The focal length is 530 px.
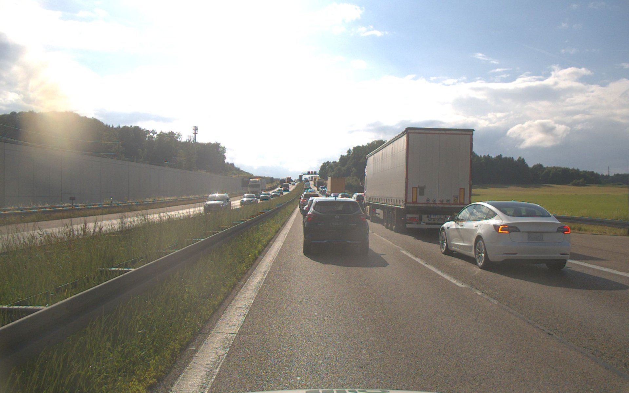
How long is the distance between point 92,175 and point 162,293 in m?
60.2

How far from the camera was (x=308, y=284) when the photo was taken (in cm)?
936

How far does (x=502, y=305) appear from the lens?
7613 millimetres

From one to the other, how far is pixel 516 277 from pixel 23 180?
4639cm

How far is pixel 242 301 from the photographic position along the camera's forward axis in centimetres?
777

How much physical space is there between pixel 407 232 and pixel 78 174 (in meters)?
45.4

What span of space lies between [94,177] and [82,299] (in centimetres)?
6219

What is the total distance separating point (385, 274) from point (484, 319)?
3897mm

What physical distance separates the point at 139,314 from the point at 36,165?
4944cm

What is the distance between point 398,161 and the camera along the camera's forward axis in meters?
22.2

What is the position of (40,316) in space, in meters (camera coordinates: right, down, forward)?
(-1.82, 0.76, 3.45)

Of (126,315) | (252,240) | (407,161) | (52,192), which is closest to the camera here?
(126,315)

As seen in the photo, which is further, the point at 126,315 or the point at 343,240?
the point at 343,240

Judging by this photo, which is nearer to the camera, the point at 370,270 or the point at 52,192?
the point at 370,270

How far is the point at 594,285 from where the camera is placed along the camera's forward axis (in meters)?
9.30

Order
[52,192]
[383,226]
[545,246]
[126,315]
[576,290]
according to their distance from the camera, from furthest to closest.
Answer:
[52,192] > [383,226] > [545,246] > [576,290] > [126,315]

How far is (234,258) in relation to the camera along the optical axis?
1038 cm

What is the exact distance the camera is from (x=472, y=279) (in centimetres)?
1001

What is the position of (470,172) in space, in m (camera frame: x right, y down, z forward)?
(5.80, -0.78, 20.30)

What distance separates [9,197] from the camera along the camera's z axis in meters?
43.7

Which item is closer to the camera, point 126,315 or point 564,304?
point 126,315

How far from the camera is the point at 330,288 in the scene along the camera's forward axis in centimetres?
893

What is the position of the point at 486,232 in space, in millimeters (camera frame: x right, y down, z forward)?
(3589, 799, 11352)
